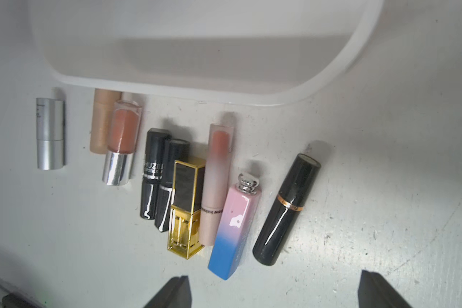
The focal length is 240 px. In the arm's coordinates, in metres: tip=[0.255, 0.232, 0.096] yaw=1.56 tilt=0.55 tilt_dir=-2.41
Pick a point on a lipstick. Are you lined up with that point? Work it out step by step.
Lipstick: at (292, 195)
Going straight down, the gripper lands at: (310, 212)
Error right in the image: about -0.009 m
Error up in the image: about 0.016 m
Image right, in the arm's axes = (cos(yaw), sin(yaw)) = (cos(1.56), sin(1.56)) = (0.011, 1.000)
Image up, in the arm's axes = (-sin(yaw), cos(yaw)) = (-1.000, 0.011)
Move = error right * image right + error up * image up = -0.009 * (0.011, 1.000) + 0.016 * (-1.000, 0.011) = (-0.016, -0.009) m
Goal = tip + move = (0.255, 0.232) + (-0.016, -0.009) = (0.239, 0.223) m
Distance to move = sqrt((-0.016)^2 + (-0.009)^2) = 0.018 m
Lined up (within 0.02 m)? 0.018 < 0.02, so yes
